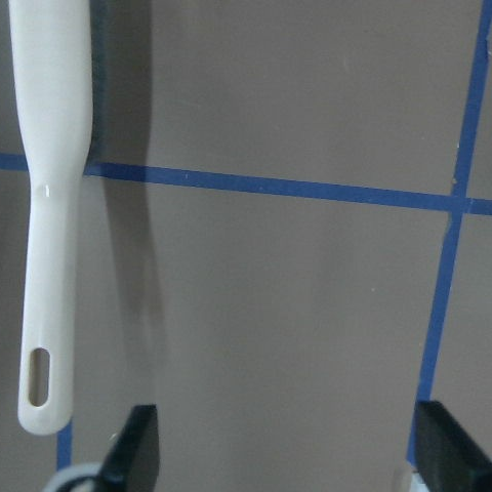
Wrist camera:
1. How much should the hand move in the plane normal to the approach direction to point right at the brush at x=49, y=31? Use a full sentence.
To center the brush at x=49, y=31 on the tool axis, the gripper moves 10.8 cm to the left and 15.4 cm up.
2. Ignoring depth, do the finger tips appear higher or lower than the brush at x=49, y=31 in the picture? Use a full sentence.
In the picture, the finger tips appear lower than the brush at x=49, y=31.
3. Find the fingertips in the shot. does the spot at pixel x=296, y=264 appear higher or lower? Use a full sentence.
The spot at pixel x=296, y=264 is higher in the shot.
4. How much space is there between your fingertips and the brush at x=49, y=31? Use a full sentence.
Measured at the fingertips, my distance to the brush at x=49, y=31 is 20.5 cm.
